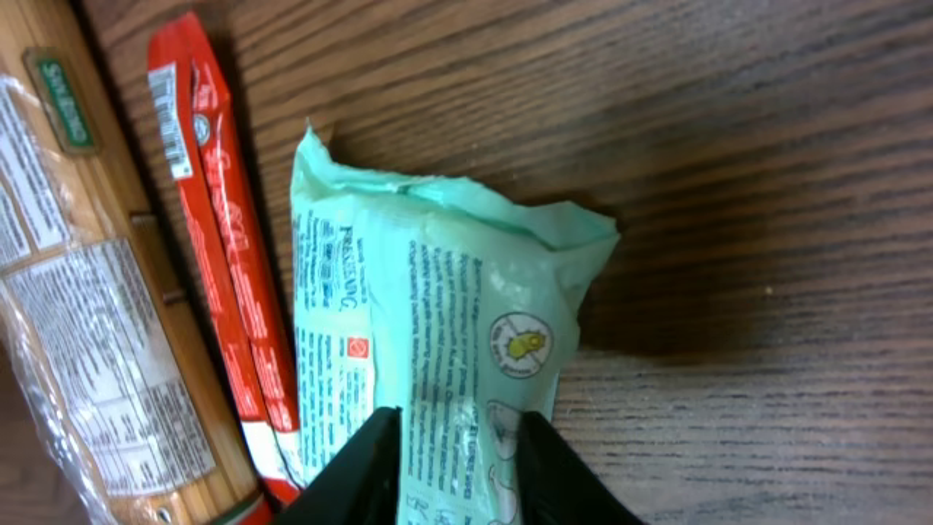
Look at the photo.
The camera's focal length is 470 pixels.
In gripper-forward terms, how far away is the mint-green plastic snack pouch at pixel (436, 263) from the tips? 1.0 centimetres
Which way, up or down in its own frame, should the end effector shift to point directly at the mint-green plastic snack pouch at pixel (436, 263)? up
